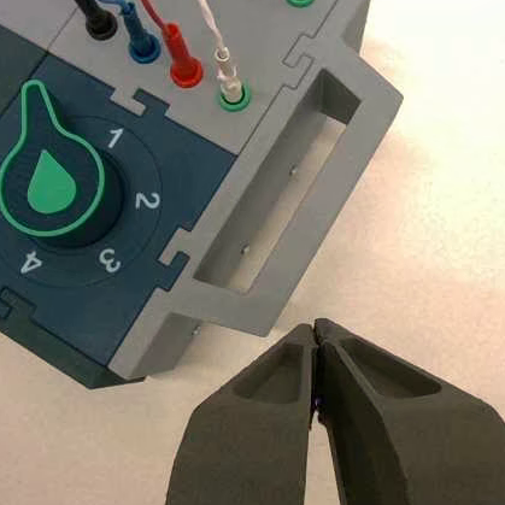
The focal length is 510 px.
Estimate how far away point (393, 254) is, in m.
0.291
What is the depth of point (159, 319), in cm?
20.1
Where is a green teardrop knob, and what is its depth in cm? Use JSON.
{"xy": [57, 180], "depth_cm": 19.0}
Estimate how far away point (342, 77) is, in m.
0.218
